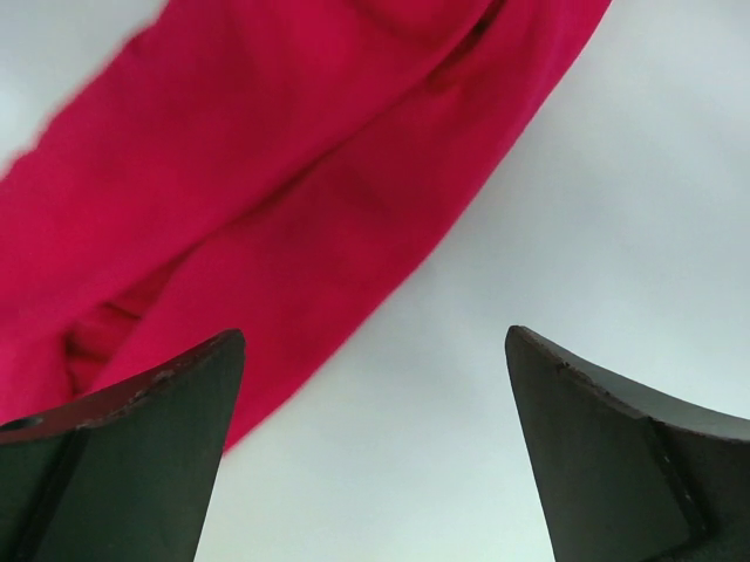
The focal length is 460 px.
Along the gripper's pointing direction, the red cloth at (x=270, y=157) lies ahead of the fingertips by 9.4 cm.
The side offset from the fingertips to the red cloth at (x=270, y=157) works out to 4.7 cm left.
